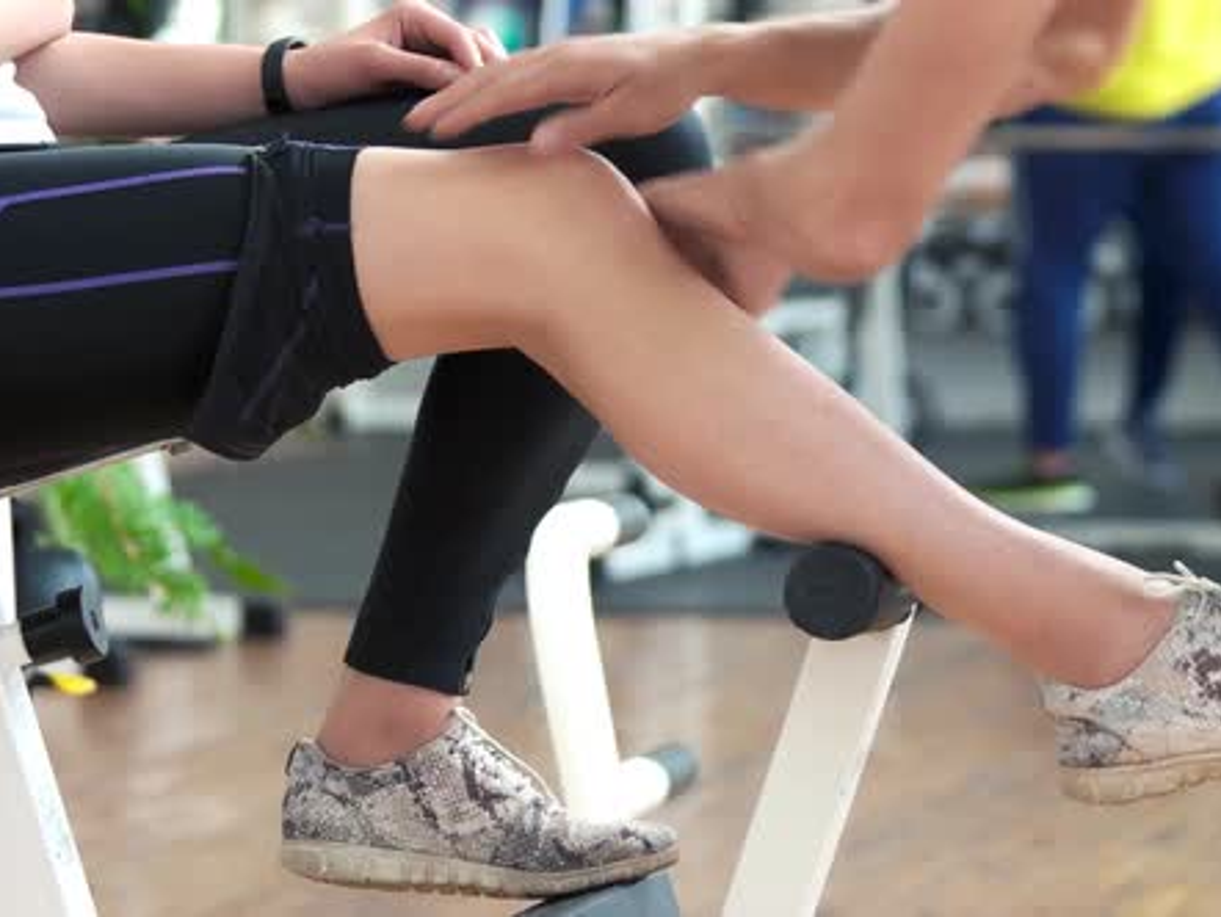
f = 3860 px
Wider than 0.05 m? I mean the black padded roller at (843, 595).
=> Yes
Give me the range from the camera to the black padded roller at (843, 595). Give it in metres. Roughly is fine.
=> The black padded roller at (843, 595) has a depth from the camera of 2.4 m.
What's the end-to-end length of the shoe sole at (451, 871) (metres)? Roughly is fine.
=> The longest visible dimension of the shoe sole at (451, 871) is 0.3 m.
